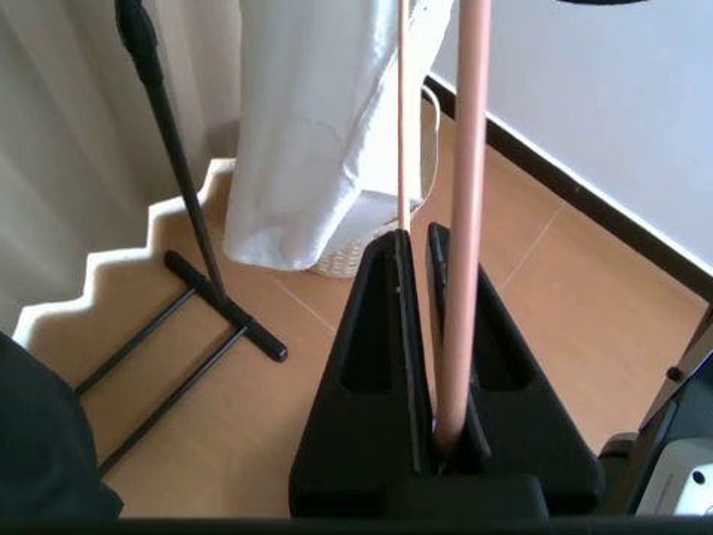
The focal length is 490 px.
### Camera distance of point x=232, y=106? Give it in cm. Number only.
123

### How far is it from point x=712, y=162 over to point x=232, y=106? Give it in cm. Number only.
123

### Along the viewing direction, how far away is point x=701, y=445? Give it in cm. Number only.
30

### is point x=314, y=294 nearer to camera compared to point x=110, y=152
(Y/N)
N

